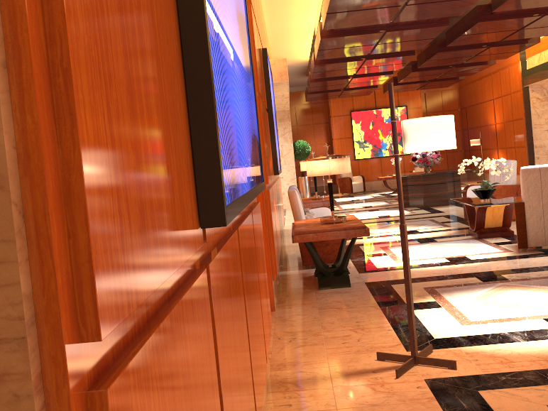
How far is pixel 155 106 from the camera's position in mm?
1014

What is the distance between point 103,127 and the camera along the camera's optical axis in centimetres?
72

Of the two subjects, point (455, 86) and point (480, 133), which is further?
point (455, 86)

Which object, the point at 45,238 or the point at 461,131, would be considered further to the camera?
the point at 461,131

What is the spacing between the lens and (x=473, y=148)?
2296 cm

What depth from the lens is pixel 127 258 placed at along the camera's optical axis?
2.51 feet

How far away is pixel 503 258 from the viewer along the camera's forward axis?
22.5 feet

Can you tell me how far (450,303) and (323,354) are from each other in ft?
4.94

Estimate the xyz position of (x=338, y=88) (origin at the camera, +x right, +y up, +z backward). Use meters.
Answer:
(1.87, 3.41, -18.23)

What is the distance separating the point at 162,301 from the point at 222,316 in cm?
58

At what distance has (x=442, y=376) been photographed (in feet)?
11.5

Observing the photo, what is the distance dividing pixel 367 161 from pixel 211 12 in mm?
21039

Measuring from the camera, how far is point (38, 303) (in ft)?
1.97

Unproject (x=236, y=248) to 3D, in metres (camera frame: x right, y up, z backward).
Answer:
(-0.12, -0.14, -2.11)

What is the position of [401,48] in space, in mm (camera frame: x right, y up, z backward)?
(2507, 3087, -12312)

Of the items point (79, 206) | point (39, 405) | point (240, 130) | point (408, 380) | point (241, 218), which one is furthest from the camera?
point (408, 380)

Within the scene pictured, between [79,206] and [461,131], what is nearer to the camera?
[79,206]

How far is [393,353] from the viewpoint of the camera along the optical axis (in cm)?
398

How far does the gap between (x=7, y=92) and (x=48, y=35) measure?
3.2 inches

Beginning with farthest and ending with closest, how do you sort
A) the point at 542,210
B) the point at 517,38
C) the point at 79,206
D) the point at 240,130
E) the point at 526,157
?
1. the point at 526,157
2. the point at 517,38
3. the point at 542,210
4. the point at 240,130
5. the point at 79,206

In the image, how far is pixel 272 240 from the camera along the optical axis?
5.46m

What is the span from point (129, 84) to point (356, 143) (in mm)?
21622

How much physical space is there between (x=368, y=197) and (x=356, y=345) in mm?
14775
